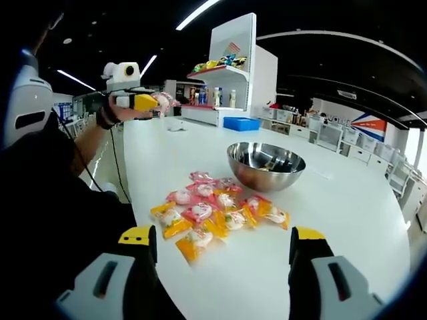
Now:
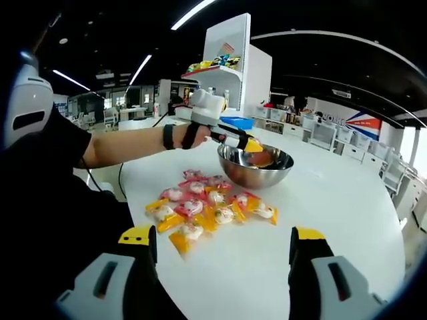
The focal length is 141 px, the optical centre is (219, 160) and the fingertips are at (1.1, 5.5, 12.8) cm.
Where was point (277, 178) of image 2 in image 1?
[289, 181]
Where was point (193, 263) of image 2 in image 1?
[201, 271]
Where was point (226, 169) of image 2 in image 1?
[236, 171]
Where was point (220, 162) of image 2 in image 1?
[229, 163]
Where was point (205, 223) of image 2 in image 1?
[215, 228]
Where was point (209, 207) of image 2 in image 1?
[218, 211]
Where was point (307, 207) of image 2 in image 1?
[318, 210]
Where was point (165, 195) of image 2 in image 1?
[171, 198]
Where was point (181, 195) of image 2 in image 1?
[189, 198]
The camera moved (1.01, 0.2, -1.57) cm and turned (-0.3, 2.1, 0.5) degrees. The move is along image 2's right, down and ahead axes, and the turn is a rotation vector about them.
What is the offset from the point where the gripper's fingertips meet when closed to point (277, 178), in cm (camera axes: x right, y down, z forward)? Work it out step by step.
Same point in image 1: (289, 181)
Lens distortion: small
With the camera's turn undone = (289, 181) rotated by (0.3, -2.1, -0.5) degrees = (283, 179)
Disparity in x = 283 - 277 = 6 px, too small to triangulate
Depth ≈ 28.2 cm
Right of the camera ≈ 12.4 cm
Down from the camera ≈ 3.8 cm
From the fingertips = (right, down, depth) - fingertips = (12.4, 3.8, 28.2) - (1.1, 5.5, 12.8) = (11.3, -1.7, 15.4) cm
Is that point where the fingertips would close? no
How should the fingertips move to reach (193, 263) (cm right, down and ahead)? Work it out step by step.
Same point in image 1: (201, 271)
Lens distortion: too large to triangulate
Depth ≈ 16.0 cm
Right of the camera ≈ -3.8 cm
Down from the camera ≈ 14.9 cm
From the fingertips = (right, down, depth) - fingertips = (-3.8, 14.9, 16.0) - (1.1, 5.5, 12.8) = (-4.9, 9.4, 3.2) cm
Is that point where the fingertips would close? no
